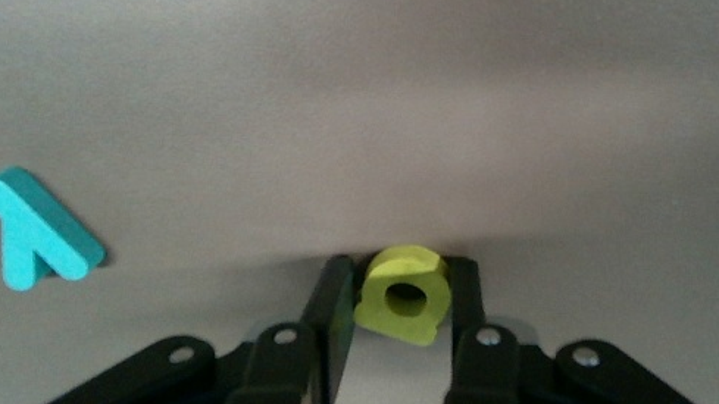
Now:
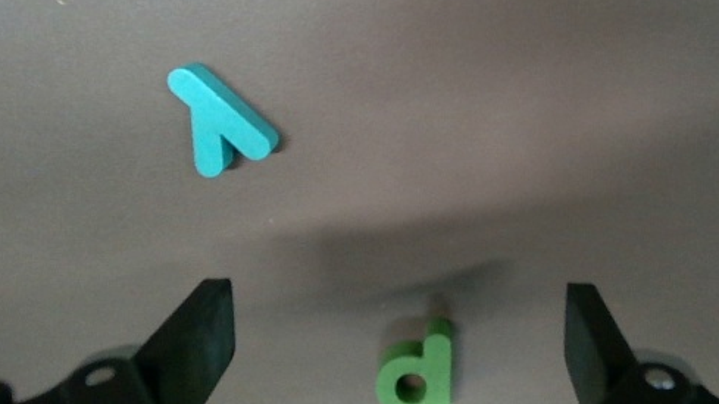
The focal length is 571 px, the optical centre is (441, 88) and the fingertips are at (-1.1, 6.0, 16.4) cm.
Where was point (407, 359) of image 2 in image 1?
out of view
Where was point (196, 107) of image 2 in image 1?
[7, 220]
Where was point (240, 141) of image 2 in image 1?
[55, 259]
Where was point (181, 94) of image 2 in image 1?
out of view
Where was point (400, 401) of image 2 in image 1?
out of view
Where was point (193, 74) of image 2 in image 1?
[7, 185]
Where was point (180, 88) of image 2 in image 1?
out of view
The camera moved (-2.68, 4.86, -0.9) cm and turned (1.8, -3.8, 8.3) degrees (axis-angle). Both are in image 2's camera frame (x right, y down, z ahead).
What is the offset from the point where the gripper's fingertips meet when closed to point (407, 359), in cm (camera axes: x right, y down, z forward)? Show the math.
Same point in image 1: out of view, so can't triangulate
Depth by eye ≈ 17.9 cm
Right of the camera = (x − centre x) × depth / focal length = (407 − 441) × 17.9 / 571 = -1.1 cm
Down from the camera = (y − centre y) × depth / focal length = (359 − 88) × 17.9 / 571 = 8.5 cm
Offset = (right, down, depth) − fingertips = (-1.1, 8.5, 17.9) − (-1.1, 6.0, 16.4) = (0.0, 2.5, 1.5) cm
Between the fingers? no
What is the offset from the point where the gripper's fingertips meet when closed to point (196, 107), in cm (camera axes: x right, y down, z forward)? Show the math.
Same point in image 1: (7, 220)
Lens distortion: small
Corrected for the turn = (7, 220) rotated by (-1.8, 3.8, -8.3) degrees = (84, 289)
Shift in y = 289 − 107 = 182 px
Pixels from centre = 289 − 88 = 201 px
Depth = (focal length × move down − pixels from centre × move ahead) / shift = (571 × 4.86 − 201 × (-0.9)) / 182 = (2775.06 − (-180.9)) / 182 = 2955.96 / 182 = 16.2 cm
Right of the camera = (x − centre x) × depth / focal length = (196 − 441) × 16.2 / 571 = -7.0 cm
Down from the camera = (y − centre y) × depth / focal length = (107 − 88) × 16.2 / 571 = 0.5 cm
Offset = (right, down, depth) − fingertips = (-7.0, 0.5, 16.2) − (-1.1, 6.0, 16.4) = (-5.9, -5.5, -0.2) cm
Between the fingers? no
